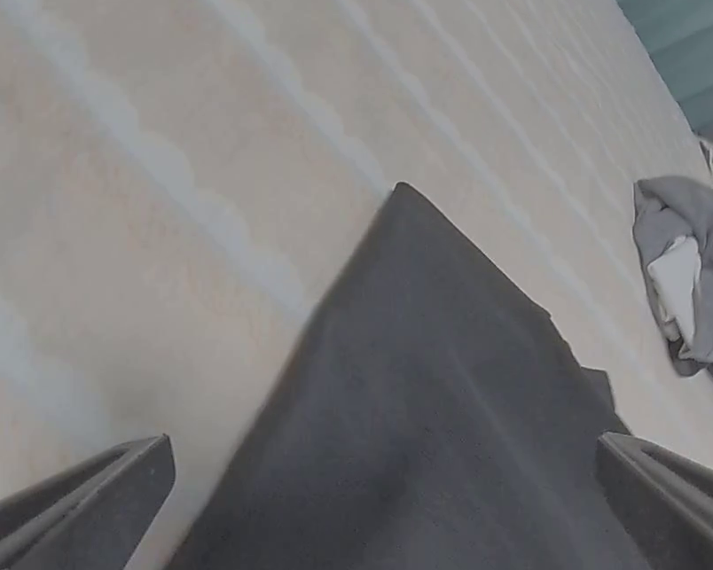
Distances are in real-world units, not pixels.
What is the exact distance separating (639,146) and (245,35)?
60.4 cm

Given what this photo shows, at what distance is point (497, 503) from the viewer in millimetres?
193

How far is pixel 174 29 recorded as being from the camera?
16.2 centimetres

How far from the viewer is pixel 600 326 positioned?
336 mm

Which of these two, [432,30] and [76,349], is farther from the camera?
[432,30]

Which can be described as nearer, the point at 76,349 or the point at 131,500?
the point at 131,500

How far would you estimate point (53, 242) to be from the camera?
125mm

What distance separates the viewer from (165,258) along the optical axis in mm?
147

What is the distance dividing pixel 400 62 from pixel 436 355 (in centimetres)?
17.0

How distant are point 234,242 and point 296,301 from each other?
0.106 ft

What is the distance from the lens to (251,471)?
13.8 centimetres

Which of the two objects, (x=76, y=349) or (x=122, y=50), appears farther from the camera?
(x=122, y=50)

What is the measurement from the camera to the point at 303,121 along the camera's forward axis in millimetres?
195

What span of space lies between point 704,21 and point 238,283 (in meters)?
1.670

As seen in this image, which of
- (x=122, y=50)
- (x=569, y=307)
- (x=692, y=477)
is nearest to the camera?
(x=692, y=477)

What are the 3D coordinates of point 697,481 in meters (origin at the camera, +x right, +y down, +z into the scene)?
(0.055, 0.034, 0.063)

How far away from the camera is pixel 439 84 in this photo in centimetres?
27.0

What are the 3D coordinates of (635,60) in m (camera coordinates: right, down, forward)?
(0.580, -0.452, 0.783)

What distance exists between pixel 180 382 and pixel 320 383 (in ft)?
0.152

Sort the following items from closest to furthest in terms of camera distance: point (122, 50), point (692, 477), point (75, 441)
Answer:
point (692, 477) → point (75, 441) → point (122, 50)

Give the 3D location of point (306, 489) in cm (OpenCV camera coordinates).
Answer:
(-1.7, 6.7, 14.6)

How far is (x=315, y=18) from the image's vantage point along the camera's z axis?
21.3 centimetres

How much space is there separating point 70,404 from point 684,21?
5.649 ft
